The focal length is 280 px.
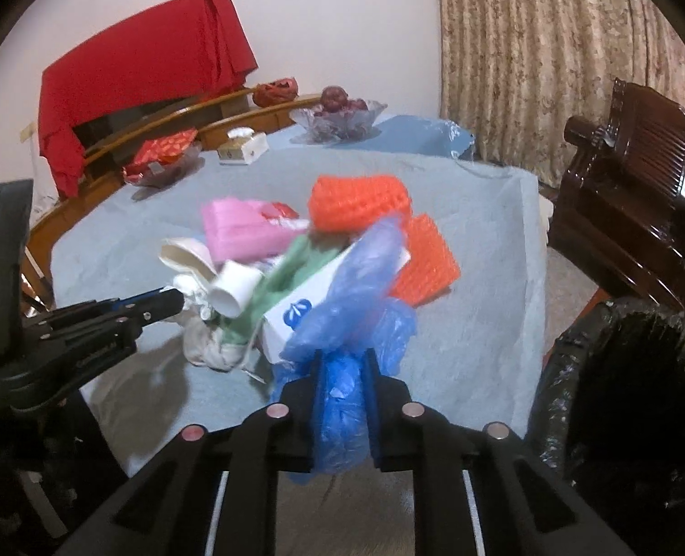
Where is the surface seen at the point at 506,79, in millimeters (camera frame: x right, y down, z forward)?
(1228, -1510, 1425)

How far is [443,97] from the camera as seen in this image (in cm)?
204.7

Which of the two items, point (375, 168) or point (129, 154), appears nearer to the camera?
point (375, 168)

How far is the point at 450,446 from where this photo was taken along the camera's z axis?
59 millimetres

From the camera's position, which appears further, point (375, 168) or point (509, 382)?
point (375, 168)

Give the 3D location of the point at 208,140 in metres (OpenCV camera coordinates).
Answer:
(-0.650, -0.675, 1.125)

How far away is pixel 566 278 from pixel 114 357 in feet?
4.29

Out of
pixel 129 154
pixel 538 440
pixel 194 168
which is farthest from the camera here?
pixel 129 154

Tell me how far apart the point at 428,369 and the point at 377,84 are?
2252mm

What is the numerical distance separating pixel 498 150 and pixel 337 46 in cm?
146.6

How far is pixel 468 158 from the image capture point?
0.91 m

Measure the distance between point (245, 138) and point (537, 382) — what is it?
28.11 inches

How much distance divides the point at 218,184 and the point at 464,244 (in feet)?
1.66

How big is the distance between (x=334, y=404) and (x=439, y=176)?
1.303 feet

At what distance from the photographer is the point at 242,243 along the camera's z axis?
190 mm

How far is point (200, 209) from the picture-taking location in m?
0.45

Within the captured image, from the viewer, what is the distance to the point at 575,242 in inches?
35.47

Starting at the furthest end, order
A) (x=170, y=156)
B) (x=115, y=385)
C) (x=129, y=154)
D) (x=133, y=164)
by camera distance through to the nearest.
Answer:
(x=129, y=154)
(x=170, y=156)
(x=133, y=164)
(x=115, y=385)

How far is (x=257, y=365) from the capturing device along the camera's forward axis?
0.20m

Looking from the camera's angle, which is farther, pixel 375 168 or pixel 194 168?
pixel 194 168

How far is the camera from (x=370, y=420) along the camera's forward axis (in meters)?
0.08

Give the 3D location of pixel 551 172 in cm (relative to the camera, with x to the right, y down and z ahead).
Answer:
(153.1, -79.1, 151.7)

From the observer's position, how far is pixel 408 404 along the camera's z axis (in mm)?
79
